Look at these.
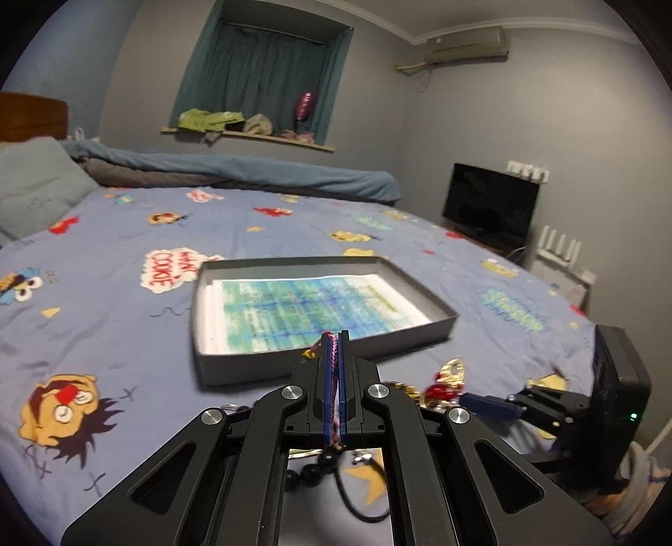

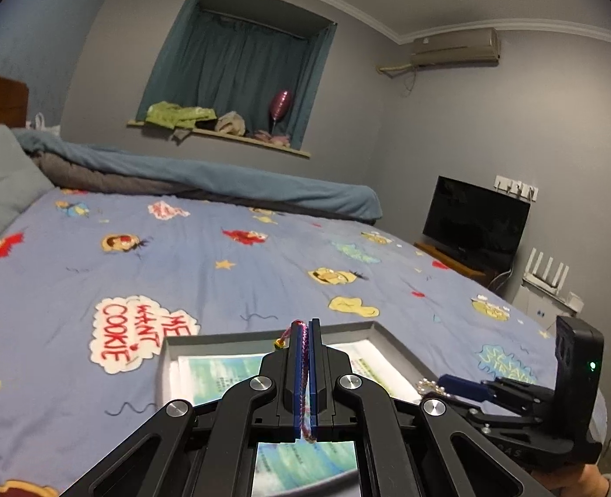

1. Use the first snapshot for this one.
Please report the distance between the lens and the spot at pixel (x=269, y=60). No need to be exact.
204cm
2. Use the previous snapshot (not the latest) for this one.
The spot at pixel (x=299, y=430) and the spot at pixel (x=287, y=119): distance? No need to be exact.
310cm
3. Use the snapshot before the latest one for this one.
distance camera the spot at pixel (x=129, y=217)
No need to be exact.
49cm
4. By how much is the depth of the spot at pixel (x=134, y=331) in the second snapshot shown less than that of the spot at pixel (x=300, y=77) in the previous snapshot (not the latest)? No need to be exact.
202cm
